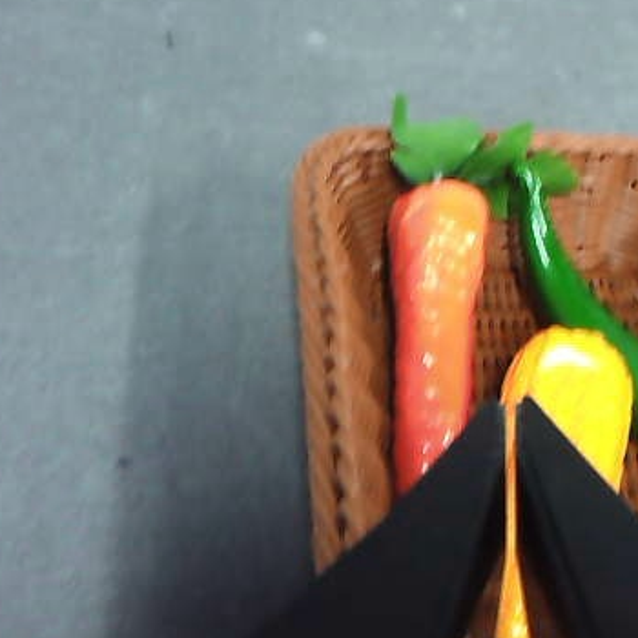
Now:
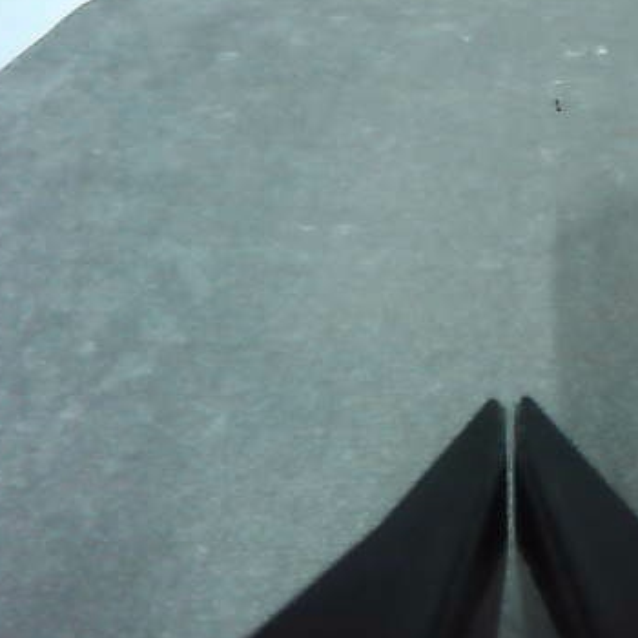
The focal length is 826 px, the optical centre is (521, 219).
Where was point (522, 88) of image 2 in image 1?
[129, 14]
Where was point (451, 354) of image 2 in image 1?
[13, 363]
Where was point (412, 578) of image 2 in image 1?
on the gripper
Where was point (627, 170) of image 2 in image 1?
[235, 130]
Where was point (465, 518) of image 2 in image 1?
on the gripper
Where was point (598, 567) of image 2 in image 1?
on the gripper
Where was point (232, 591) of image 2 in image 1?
out of view
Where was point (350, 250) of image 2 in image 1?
out of view
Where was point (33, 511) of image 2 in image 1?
out of view
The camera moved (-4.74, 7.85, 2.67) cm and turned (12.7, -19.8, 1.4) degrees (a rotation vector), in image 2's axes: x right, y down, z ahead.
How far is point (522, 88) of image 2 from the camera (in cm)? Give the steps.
Match in image 1: (129, 14)
Lens distortion: small
With the camera's turn undone = (129, 14) rotated by (-12.7, 19.8, -1.4) degrees = (445, 218)
Parallax in y = 218 - 88 = 130 px
Pixels from centre = 218 - 219 = -1 px
Depth = (focal length * move down - pixels from centre * move ahead) / parallax = (826 * 7.85 - (-1) * 2.67) / 130 = (6484.1 - (-2.67)) / 130 = 6486.77 / 130 = 49.9 cm
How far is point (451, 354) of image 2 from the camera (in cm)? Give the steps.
Match in image 1: (13, 363)
Lens distortion: small
With the camera's turn undone = (13, 363) rotated by (-12.7, 19.8, -1.4) degrees = (336, 539)
Parallax in y = 539 - 354 = 185 px
Pixels from centre = 539 - 219 = 320 px
Depth = (focal length * move down - pixels from centre * move ahead) / parallax = (826 * 7.85 - 320 * 2.67) / 185 = (6484.1 - 854.4) / 185 = 5629.7 / 185 = 30.4 cm
